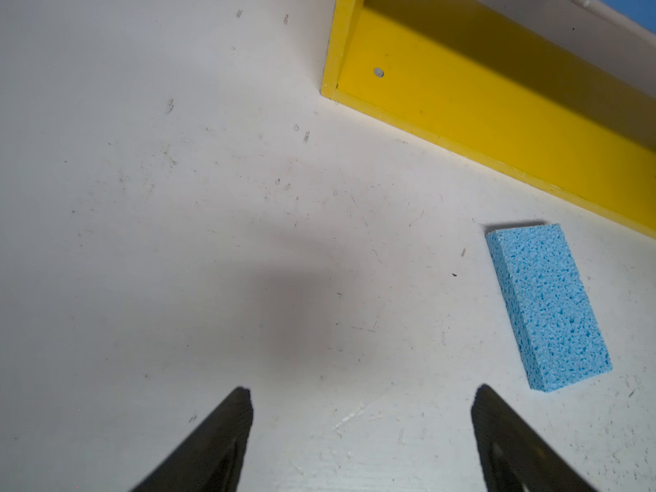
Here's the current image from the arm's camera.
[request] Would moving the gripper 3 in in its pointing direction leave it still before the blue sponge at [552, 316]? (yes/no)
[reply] Yes
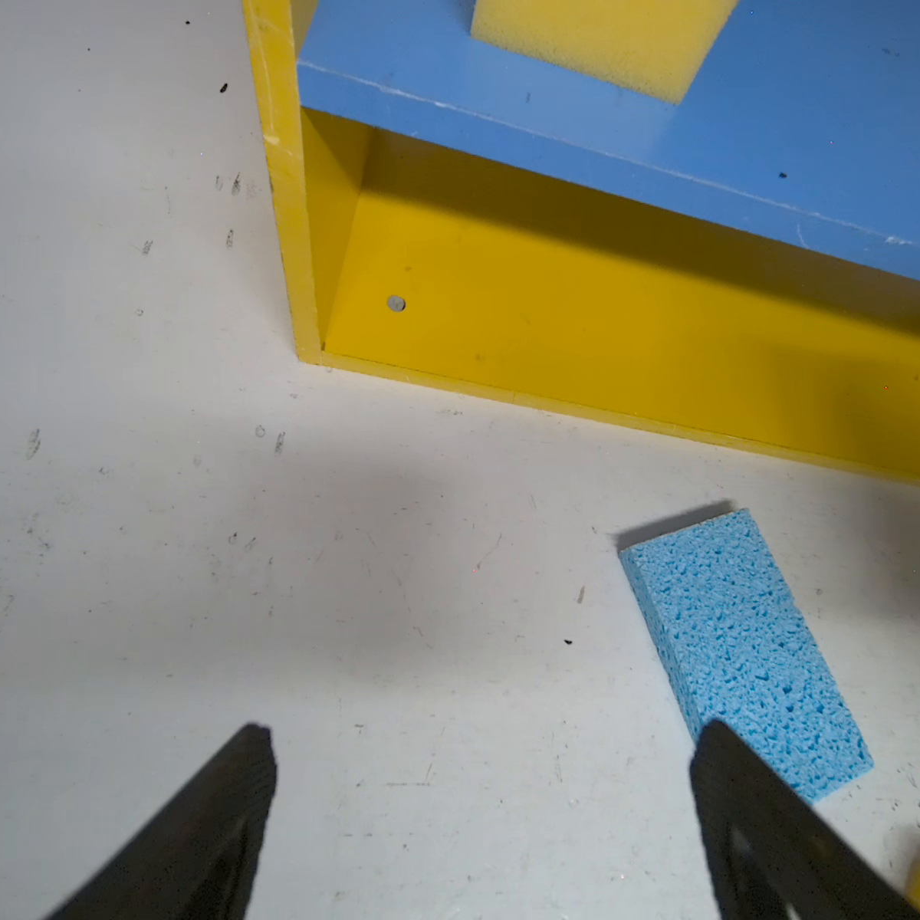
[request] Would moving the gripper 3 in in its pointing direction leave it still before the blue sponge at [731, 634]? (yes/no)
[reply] Yes
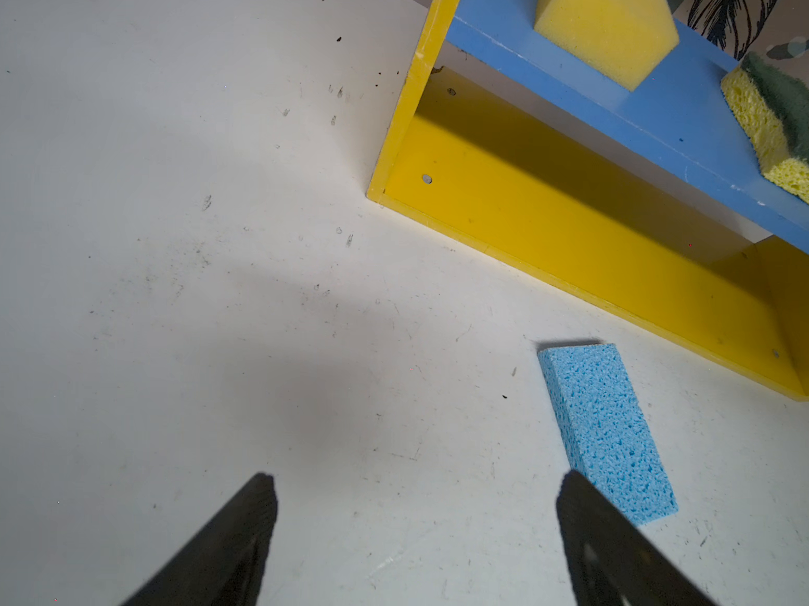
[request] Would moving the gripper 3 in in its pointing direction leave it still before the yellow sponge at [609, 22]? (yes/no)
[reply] Yes
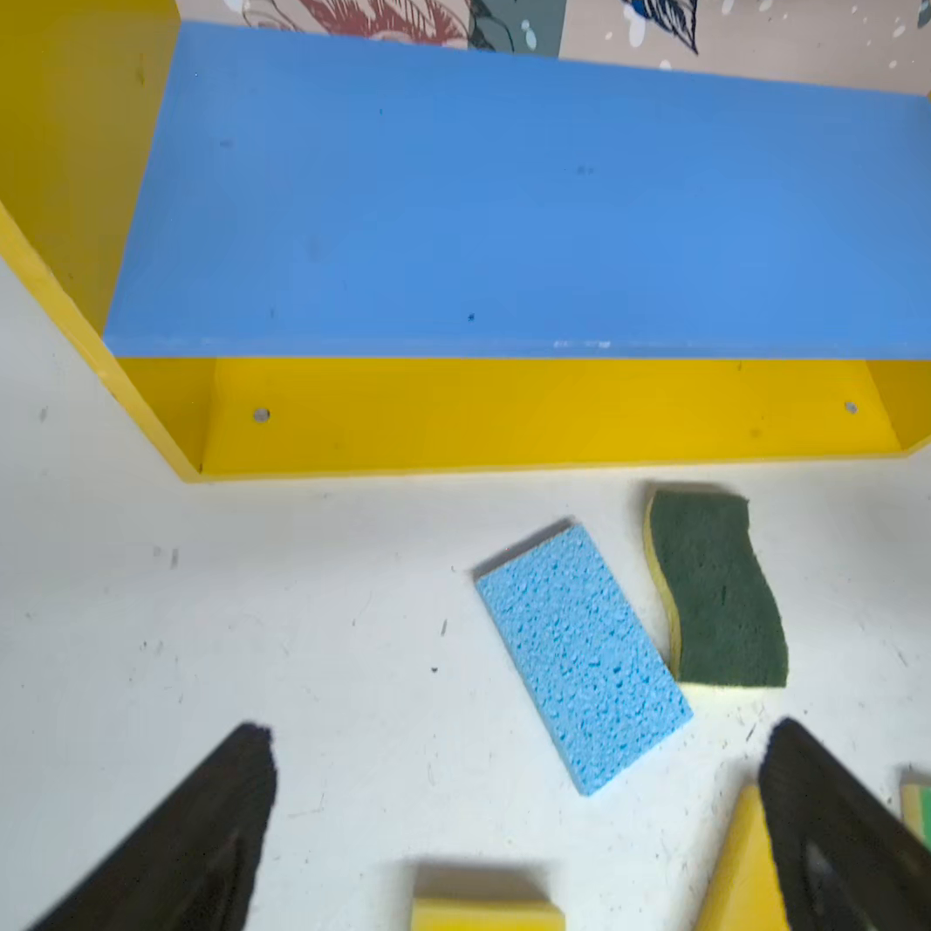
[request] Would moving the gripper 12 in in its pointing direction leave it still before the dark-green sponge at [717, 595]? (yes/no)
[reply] No
